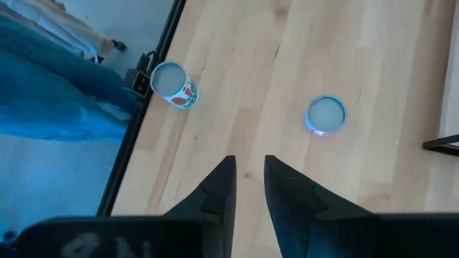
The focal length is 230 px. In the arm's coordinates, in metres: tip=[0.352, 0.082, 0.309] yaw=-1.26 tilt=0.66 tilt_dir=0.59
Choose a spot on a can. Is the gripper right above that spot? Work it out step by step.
Can: at (173, 84)
Going straight down, the gripper lands at: (271, 184)
Error right in the picture ≈ -0.162 m
Error up in the picture ≈ 0.167 m
Picture right, in the arm's axes = (cos(yaw), sin(yaw)) = (cos(-1.26), sin(-1.26)) = (0.306, -0.952)
Picture up, in the arm's axes = (-sin(yaw), cos(yaw)) = (0.952, 0.306)
Move = error right × picture right + error up × picture up = -0.162 × (0.306, -0.952) + 0.167 × (0.952, 0.306) = (0.109, 0.205) m
Target = tip + move = (0.352, 0.082) + (0.109, 0.205) = (0.461, 0.287) m
Distance to move = √(0.109² + 0.205²) = 0.232 m
Lined up (within 0.02 m)? 0.232 ≥ 0.02, so no
